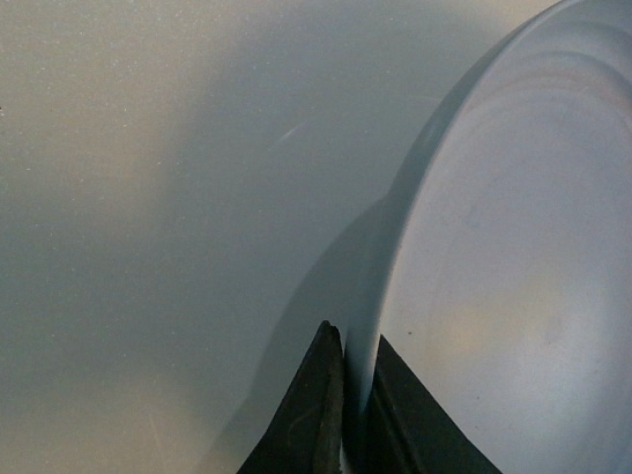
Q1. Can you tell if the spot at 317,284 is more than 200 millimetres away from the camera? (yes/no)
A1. No.

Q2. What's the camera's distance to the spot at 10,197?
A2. The spot at 10,197 sits about 114 millimetres away.

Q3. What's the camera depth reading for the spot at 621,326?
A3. It's roughly 177 millimetres from the lens.

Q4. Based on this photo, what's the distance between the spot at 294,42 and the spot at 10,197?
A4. Best guess: 93 millimetres.

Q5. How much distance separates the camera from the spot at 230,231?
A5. Looks like 135 millimetres.

